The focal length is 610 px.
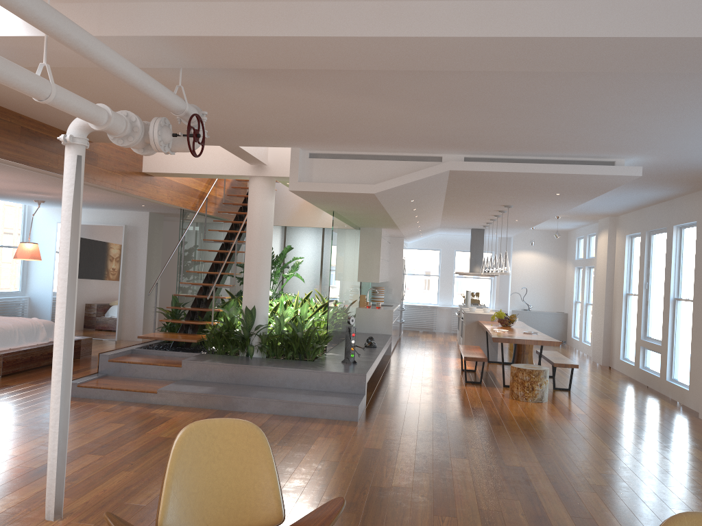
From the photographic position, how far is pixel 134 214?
11.0 metres

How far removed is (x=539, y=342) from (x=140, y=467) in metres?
5.35

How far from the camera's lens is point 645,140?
5088mm

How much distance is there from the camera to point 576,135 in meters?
5.07

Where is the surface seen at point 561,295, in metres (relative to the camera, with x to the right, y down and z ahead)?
(5.16, 0.80, 14.88)

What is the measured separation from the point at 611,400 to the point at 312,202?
456 centimetres

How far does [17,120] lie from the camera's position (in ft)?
17.4

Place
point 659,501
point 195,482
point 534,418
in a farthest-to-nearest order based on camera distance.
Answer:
point 534,418
point 659,501
point 195,482

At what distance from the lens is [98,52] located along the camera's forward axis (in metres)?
2.72

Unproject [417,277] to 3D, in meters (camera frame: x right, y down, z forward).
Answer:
(1.74, 0.37, 16.00)

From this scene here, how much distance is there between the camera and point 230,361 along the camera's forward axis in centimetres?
696

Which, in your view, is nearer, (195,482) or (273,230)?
(195,482)

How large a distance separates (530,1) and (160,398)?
5126 millimetres

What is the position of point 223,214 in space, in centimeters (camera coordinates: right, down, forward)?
(-222, -86, 1063)

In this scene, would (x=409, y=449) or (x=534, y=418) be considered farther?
(x=534, y=418)

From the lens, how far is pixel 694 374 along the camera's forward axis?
7453 mm

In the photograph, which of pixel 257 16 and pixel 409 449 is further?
pixel 409 449

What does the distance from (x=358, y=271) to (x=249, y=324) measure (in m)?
3.94

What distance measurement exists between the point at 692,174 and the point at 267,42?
17.6 ft

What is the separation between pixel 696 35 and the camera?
2754 mm

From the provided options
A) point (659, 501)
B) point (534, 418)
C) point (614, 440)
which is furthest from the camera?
point (534, 418)

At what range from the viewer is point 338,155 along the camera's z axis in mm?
6323

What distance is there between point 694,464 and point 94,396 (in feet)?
18.8
